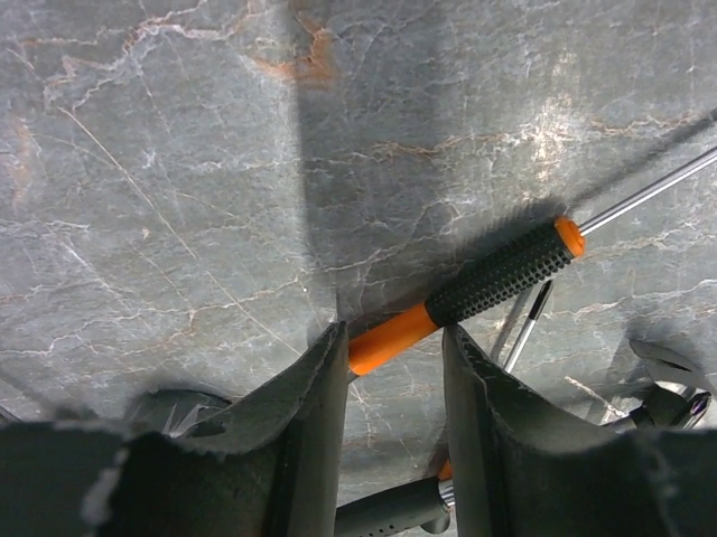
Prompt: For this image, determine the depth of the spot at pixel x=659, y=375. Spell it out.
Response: Six inches

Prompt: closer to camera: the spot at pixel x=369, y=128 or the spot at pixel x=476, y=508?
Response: The spot at pixel x=476, y=508

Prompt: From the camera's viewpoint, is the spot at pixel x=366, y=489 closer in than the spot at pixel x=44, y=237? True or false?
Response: False

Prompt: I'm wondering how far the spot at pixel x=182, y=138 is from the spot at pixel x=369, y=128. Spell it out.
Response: Two inches

